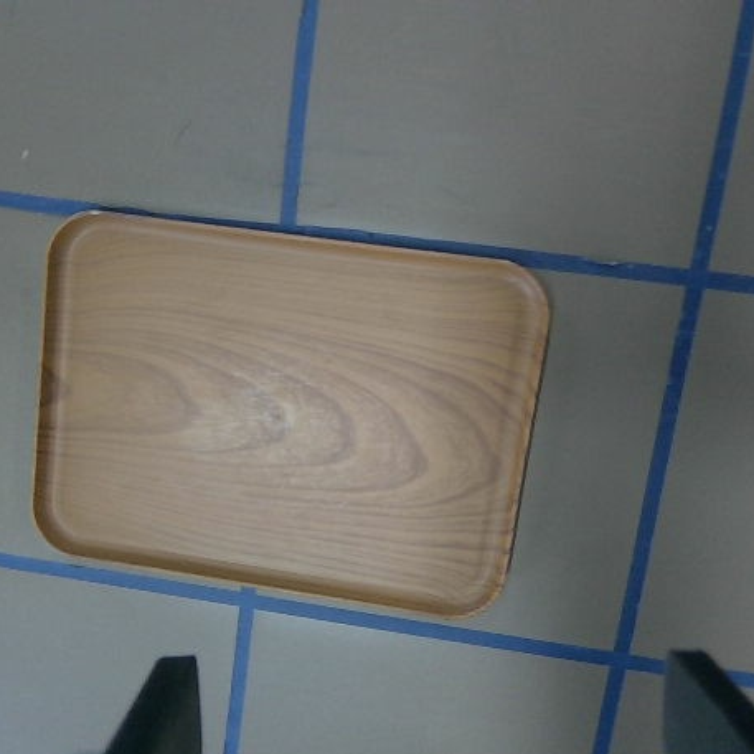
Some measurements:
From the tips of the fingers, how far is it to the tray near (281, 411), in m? 0.334 meters.
